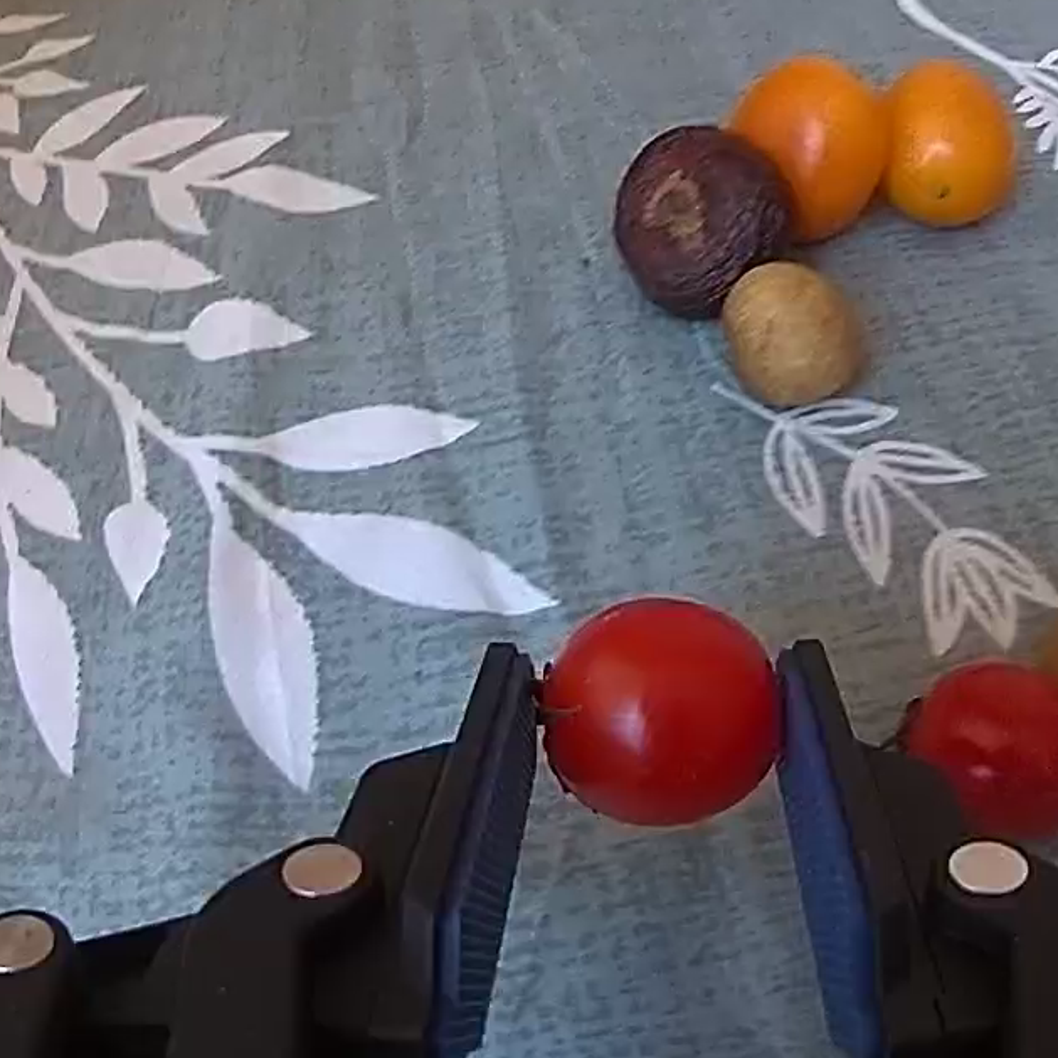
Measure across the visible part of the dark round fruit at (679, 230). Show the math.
True span ≈ 3.8 cm
Edge pixels: (632, 275), (763, 151)
Span in pixels = √((763 - 632)² + (275 - 151)²) = 180 px
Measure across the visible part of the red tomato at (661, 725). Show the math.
True span ≈ 2.6 cm
Edge pixels: (661, 597), (661, 825)
Span in pixels = 825 - 597 = 228 px
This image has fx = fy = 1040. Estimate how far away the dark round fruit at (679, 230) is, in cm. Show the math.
Distance = focal length × true span / span in pixels = 1040 × 3.8 / 180 = 22.0 cm
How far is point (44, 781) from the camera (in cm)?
14.2
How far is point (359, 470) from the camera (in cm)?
19.0
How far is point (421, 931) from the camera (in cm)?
7.1
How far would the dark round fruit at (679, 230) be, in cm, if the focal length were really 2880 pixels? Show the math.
Distance = focal length × true span / span in pixels = 2880 × 3.8 / 180 = 60.8 cm
